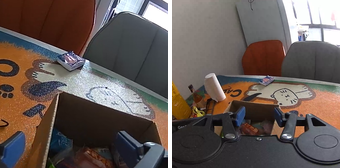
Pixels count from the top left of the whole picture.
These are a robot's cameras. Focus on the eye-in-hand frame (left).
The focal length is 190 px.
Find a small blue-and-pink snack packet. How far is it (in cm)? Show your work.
Position in the image: (70, 60)
Opposite edges: (60, 54), (80, 67)
Size in the image = √((80 − 60)² + (67 − 54)²) = 24 px
Actual size ≈ 6.4 cm
Distance = focal length × actual size ÷ size in the image = 190 × 6.4 ÷ 24 = 50.7 cm
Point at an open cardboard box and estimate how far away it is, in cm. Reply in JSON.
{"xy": [86, 119], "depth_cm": 26.9}
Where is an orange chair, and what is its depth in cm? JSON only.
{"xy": [48, 5], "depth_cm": 82.6}
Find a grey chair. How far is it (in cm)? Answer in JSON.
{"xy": [145, 51], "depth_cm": 71.3}
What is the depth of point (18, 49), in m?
0.482
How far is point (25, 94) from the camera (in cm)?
36.7
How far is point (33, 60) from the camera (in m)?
0.470
